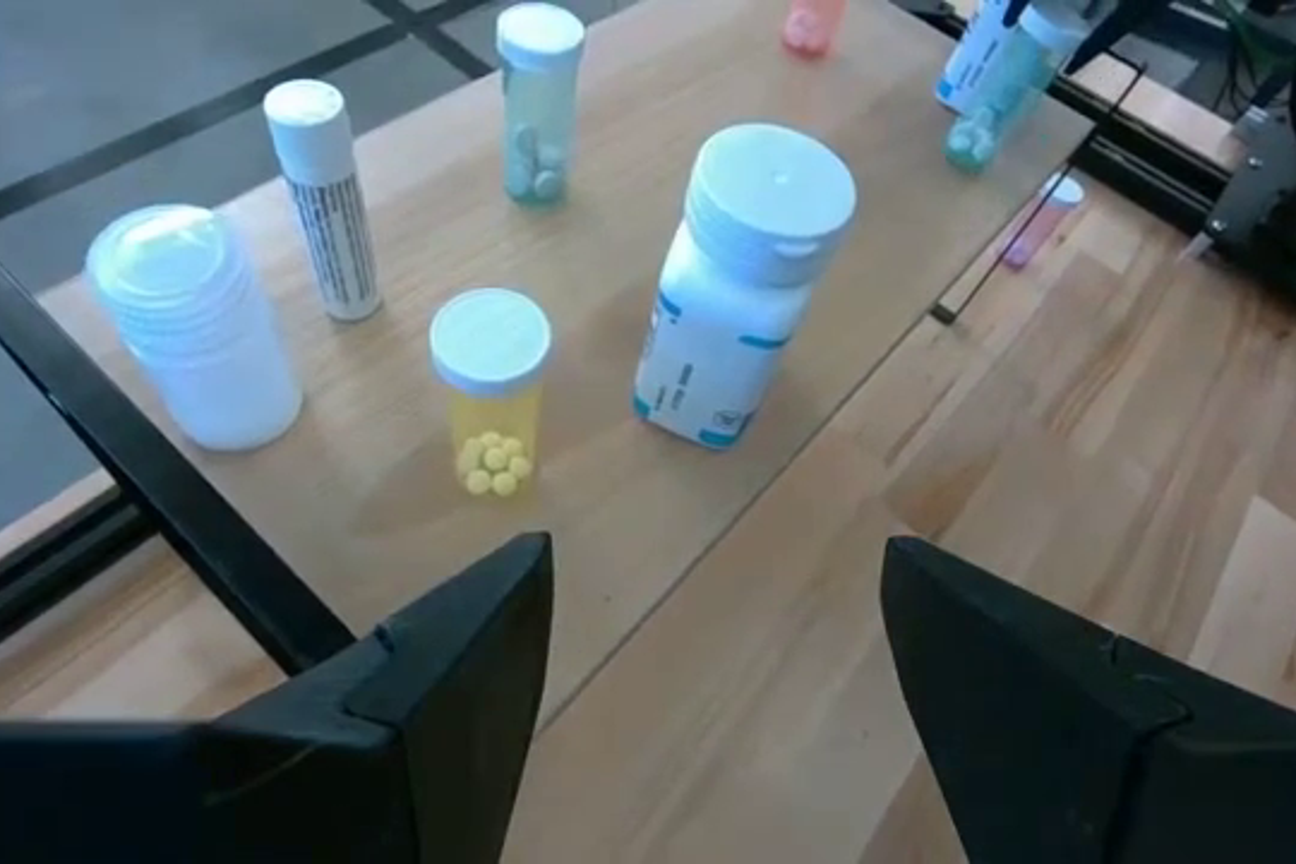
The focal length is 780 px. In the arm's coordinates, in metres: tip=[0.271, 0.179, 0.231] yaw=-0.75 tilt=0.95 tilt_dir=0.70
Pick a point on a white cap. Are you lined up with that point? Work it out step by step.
White cap: at (490, 332)
Where the gripper would land if it went straight down: (596, 821)
Error right in the image ≈ -0.043 m
Error up in the image ≈ 0.069 m
Image right, in the arm's axes = (cos(yaw), sin(yaw)) = (cos(-0.75), sin(-0.75)) = (0.732, -0.682)
Image up, in the arm's axes = (-sin(yaw), cos(yaw)) = (0.682, 0.732)
Move = error right · image right + error up · image up = -0.043 · (0.732, -0.682) + 0.069 · (0.682, 0.732) = (0.016, 0.080) m
Goal = tip + move = (0.271, 0.179) + (0.016, 0.080) = (0.287, 0.259) m
Length of the move = √(0.016² + 0.080²) = 0.082 m
Lined up (within 0.02 m)? 0.082 ≥ 0.02, so no
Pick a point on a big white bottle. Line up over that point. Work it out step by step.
Big white bottle: at (771, 183)
Where the gripper would land if it went straight down: (596, 821)
Error right in the image ≈ 0.017 m
Error up in the image ≈ 0.102 m
Image right, in the arm's axes = (cos(yaw), sin(yaw)) = (cos(-0.75), sin(-0.75)) = (0.732, -0.682)
Image up, in the arm's axes = (-sin(yaw), cos(yaw)) = (0.682, 0.732)
Move = error right · image right + error up · image up = 0.017 · (0.732, -0.682) + 0.102 · (0.682, 0.732) = (0.082, 0.063) m
Goal = tip + move = (0.271, 0.179) + (0.082, 0.063) = (0.353, 0.242) m
Length of the move = √(0.082² + 0.063²) = 0.103 m
Lined up already (within 0.02 m)? 0.103 ≥ 0.02, so no
